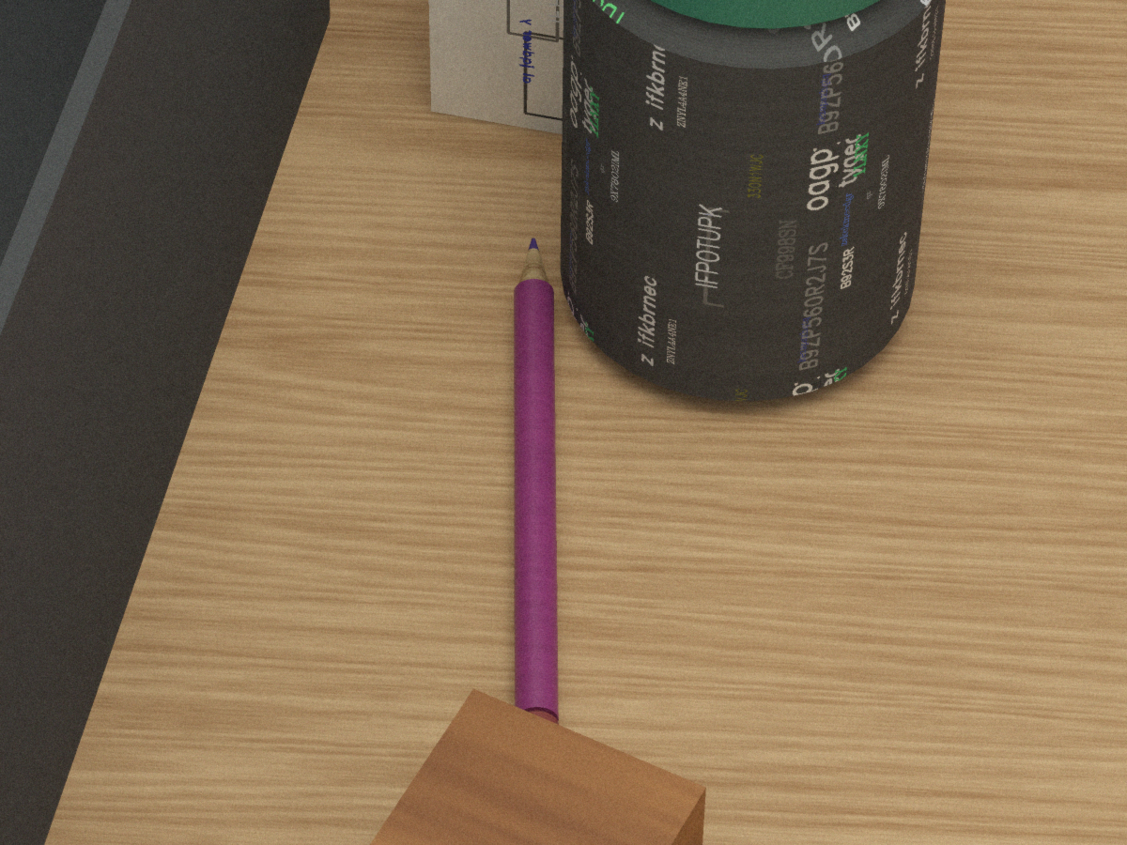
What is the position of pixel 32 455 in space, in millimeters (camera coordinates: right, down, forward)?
(-86, 5, 667)

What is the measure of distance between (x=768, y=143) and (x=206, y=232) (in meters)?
0.113

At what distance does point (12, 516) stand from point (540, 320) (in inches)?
6.19

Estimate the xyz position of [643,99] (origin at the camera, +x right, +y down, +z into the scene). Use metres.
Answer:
(0.014, -0.057, 0.726)

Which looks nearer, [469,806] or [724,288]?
[469,806]

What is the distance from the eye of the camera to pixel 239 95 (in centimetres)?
77.8

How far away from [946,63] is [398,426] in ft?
0.486

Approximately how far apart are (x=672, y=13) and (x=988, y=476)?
119 millimetres

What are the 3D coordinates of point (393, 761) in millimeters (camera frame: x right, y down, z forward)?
(-30, 60, 730)

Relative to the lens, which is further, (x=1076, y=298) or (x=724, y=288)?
(x=1076, y=298)

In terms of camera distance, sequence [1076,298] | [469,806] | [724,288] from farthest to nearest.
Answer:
[1076,298] → [724,288] → [469,806]

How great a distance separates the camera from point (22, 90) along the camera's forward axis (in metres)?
0.834

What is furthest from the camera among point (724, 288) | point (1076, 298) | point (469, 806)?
point (1076, 298)

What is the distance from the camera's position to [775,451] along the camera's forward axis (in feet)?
2.552

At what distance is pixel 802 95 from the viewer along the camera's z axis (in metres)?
0.717

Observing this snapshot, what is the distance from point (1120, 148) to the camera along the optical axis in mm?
831

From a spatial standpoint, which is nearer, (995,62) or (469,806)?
(469,806)

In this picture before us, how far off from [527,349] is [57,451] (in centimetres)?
12.8

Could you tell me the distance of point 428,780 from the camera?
675 mm

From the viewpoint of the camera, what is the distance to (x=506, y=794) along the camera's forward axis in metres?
0.673

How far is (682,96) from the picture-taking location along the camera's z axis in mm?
720

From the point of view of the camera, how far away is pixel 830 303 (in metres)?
0.763

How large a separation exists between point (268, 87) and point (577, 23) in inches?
3.63
